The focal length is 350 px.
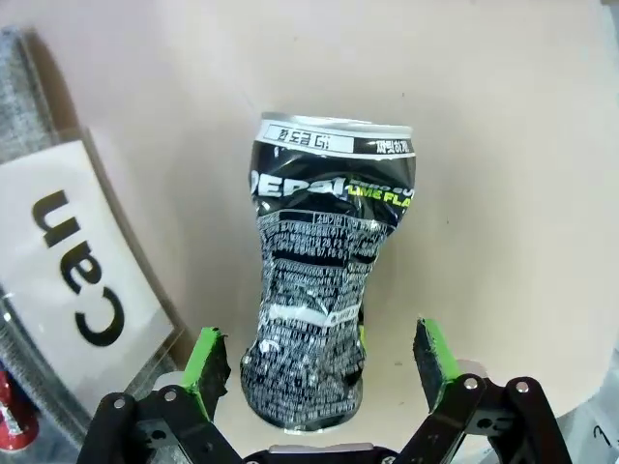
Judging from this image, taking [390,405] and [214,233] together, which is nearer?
[214,233]

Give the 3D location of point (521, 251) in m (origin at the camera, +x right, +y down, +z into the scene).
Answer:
(0.115, 0.007, 0.166)

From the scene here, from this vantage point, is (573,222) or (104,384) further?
(573,222)

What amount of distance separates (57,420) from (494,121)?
0.744 ft

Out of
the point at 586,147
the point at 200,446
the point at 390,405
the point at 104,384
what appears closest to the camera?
the point at 200,446

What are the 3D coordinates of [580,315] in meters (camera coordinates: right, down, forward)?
(0.181, 0.051, 0.180)

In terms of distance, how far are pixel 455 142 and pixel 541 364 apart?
16.6 cm

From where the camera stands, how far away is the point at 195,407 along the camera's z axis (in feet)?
0.288

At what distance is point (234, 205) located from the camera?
0.161m

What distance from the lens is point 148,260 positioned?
17.0cm

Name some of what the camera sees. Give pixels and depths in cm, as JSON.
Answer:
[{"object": "crushed black can", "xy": [324, 271], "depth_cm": 12.1}]

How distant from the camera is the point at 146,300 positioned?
16.0 cm

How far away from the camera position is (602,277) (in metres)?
0.170

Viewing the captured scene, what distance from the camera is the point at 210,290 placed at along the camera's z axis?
0.577 ft

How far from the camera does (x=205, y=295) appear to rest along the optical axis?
6.95 inches

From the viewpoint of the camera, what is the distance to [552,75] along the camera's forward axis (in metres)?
0.134

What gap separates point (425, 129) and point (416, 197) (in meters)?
0.032

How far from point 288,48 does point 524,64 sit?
11.5 cm
